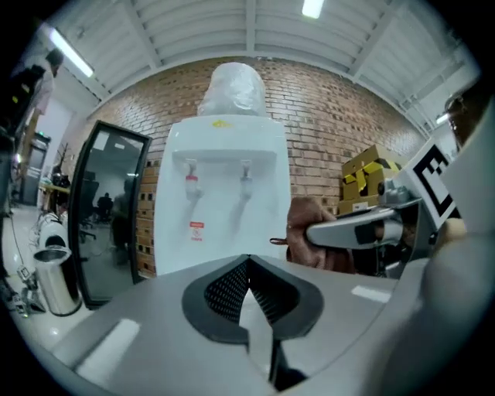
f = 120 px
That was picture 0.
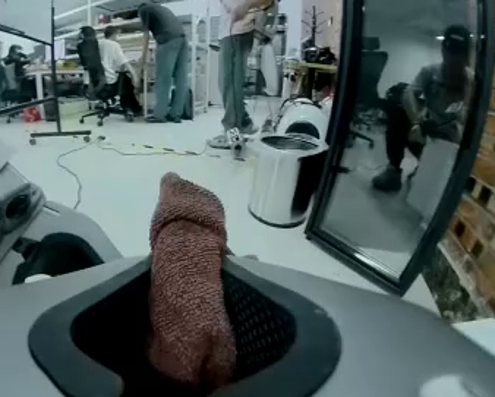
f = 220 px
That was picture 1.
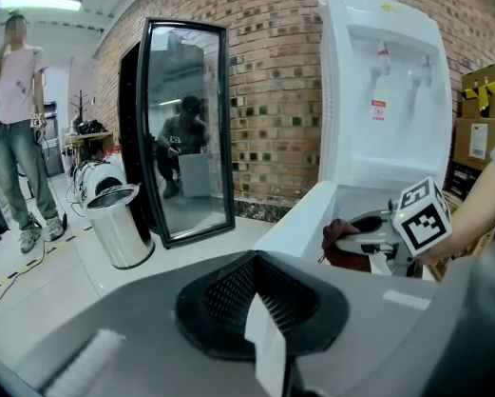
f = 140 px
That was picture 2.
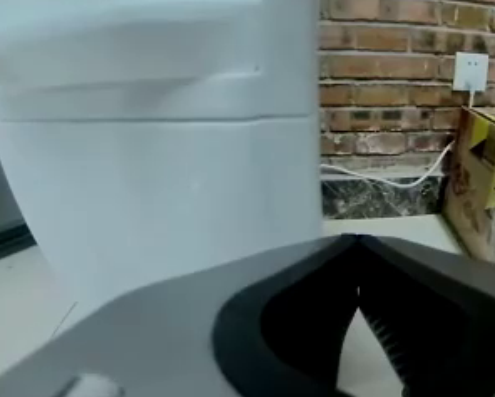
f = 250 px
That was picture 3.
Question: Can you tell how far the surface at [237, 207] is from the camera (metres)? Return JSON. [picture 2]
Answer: {"answer_m": 0.904}

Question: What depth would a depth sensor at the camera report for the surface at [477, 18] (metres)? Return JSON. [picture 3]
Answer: {"answer_m": 0.270}

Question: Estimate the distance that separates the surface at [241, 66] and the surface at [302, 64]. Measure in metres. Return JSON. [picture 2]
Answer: {"answer_m": 0.315}

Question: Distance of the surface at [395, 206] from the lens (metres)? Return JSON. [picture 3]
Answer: {"answer_m": 0.561}

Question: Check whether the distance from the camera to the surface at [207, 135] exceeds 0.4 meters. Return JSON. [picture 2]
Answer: {"answer": true}

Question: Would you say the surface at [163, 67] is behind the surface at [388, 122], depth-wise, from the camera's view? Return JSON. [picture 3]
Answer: {"answer": false}

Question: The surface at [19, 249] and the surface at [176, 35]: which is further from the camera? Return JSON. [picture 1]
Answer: {"answer": "surface at [176, 35]"}

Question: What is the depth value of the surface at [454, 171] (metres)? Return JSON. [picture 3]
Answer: {"answer_m": 0.442}

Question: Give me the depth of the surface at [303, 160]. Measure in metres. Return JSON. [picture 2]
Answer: {"answer_m": 0.653}

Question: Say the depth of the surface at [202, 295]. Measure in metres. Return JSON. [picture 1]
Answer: {"answer_m": 0.082}

